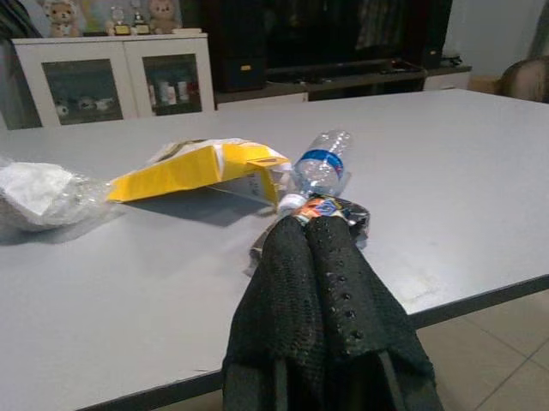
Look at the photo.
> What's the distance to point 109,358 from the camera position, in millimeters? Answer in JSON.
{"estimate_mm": 201}
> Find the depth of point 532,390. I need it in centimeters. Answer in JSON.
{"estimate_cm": 85.9}
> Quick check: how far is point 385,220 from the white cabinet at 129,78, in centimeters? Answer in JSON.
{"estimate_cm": 125.7}
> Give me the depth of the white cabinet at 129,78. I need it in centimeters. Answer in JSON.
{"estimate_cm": 128.8}
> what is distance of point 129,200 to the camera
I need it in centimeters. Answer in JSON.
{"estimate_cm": 37.4}
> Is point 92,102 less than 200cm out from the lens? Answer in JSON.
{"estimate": true}
